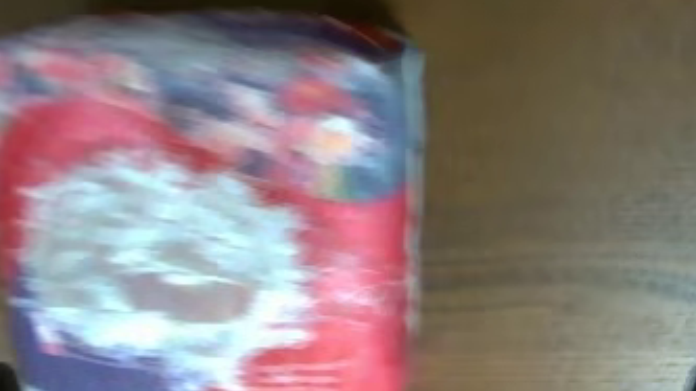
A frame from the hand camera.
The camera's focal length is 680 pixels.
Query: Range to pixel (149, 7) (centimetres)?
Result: 22.8 cm
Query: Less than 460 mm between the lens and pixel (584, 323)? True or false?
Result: true
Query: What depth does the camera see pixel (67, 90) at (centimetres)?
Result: 17.4 cm
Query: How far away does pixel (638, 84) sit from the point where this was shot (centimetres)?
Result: 20.6 cm
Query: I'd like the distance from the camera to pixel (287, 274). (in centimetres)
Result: 18.0 cm
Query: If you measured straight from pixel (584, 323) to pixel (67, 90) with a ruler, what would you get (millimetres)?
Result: 181 mm
